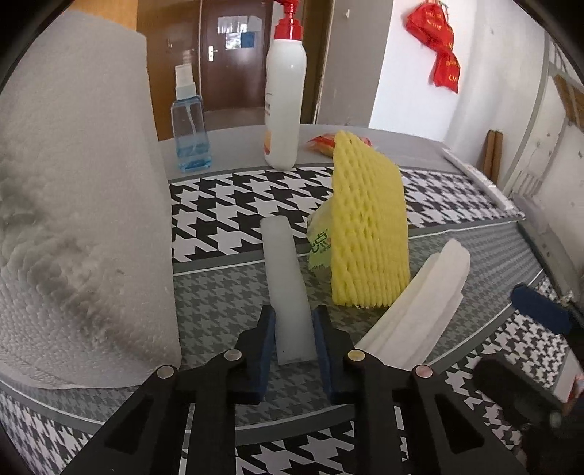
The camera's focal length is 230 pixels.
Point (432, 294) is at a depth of 4.4 in.
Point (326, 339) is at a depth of 3.6 in.
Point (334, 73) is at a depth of 50.8 in.
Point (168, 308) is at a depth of 4.3 in.
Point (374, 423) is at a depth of 1.9 in.
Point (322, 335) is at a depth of 3.8 in.
